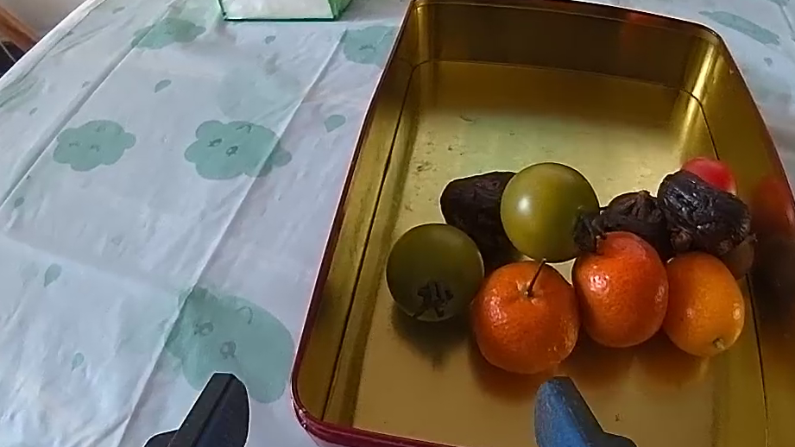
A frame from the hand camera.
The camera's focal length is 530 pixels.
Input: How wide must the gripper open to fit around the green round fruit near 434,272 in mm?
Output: 35
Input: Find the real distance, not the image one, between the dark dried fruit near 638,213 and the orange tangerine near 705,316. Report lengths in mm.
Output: 54
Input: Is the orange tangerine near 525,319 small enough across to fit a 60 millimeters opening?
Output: yep
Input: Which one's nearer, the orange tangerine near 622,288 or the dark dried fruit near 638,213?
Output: orange tangerine
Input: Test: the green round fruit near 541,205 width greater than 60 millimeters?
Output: nope
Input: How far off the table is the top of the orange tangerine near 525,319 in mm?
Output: 37
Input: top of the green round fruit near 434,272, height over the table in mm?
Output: 32
